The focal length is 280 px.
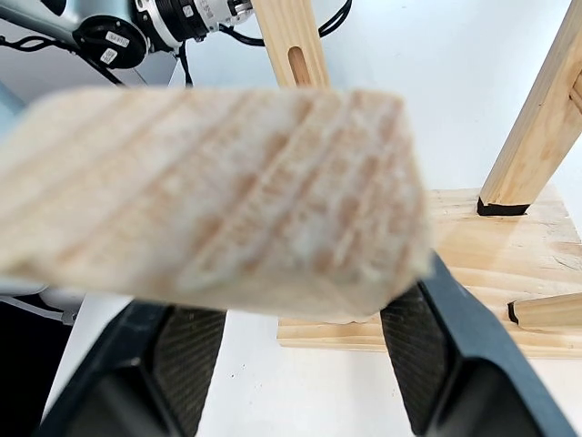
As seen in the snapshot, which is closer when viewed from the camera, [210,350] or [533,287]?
[210,350]

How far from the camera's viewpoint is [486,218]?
236 mm

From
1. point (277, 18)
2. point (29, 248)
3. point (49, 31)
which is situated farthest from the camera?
point (49, 31)

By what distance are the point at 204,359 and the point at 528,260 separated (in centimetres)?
24.4

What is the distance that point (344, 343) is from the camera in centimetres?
22.3

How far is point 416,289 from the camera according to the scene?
65 millimetres

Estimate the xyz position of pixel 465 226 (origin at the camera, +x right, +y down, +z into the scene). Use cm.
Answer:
(14.3, 0.0, 23.9)

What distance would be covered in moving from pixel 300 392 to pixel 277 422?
2.6 cm

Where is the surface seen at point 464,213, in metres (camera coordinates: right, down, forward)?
(0.151, -0.011, 0.252)

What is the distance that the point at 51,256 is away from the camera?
0.065 m

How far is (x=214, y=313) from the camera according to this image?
7.8 centimetres

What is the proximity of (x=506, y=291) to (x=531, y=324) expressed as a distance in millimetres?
30

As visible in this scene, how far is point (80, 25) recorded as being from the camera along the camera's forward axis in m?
0.247

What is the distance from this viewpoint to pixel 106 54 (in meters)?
0.271

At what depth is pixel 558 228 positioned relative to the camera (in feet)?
0.734

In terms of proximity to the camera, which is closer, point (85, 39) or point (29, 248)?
point (29, 248)

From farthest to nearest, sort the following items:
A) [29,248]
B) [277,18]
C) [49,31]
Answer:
[49,31]
[277,18]
[29,248]

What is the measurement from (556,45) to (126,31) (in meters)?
0.329

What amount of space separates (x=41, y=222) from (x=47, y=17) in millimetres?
304

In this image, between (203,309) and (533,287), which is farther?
(533,287)

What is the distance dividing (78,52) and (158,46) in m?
0.075

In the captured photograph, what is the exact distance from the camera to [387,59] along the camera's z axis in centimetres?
40.7

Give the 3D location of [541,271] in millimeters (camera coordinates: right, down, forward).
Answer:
(181, 35, 206)
